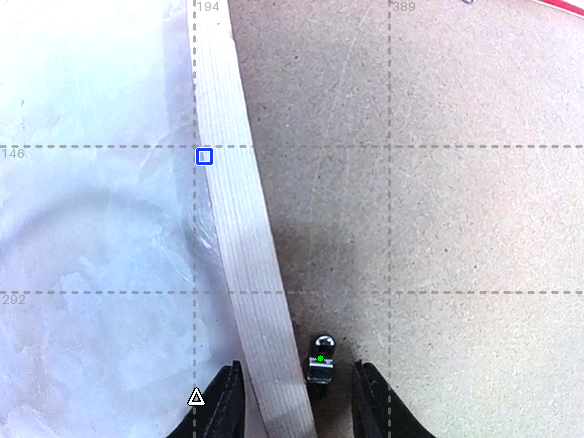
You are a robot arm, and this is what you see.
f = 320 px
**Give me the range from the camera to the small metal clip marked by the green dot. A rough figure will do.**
About 0.10 metres.

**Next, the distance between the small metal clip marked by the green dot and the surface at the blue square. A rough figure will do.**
About 0.08 metres.

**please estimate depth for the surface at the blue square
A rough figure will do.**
About 0.10 metres.

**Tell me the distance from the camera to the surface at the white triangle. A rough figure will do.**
About 0.10 metres.

